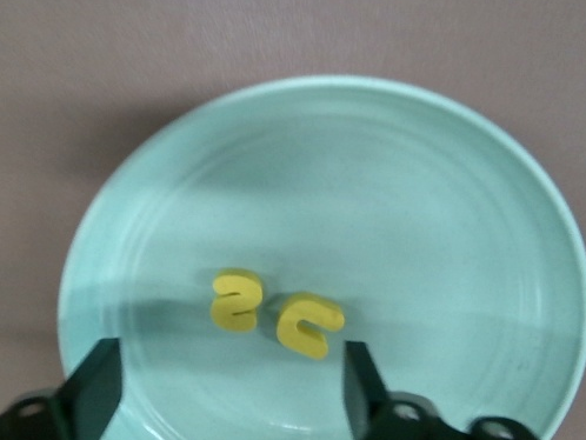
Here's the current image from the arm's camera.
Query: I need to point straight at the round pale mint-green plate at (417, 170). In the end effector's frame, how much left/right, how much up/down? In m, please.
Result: 0.07 m to the right, 0.07 m up
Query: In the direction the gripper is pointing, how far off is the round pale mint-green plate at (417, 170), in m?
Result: about 0.02 m
